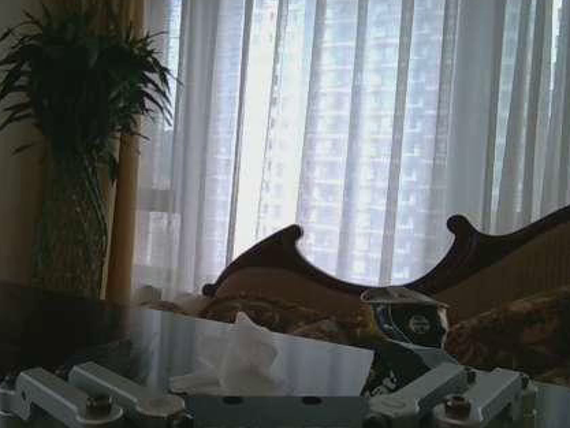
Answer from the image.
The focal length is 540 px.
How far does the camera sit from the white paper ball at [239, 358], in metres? approximately 0.386 metres
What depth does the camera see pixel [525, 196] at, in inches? approximately 87.5 inches
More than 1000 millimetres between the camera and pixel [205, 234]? yes
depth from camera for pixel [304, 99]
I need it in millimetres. approximately 2544 millimetres
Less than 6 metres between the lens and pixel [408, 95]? yes
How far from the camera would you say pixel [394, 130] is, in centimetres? approximately 239.8 centimetres
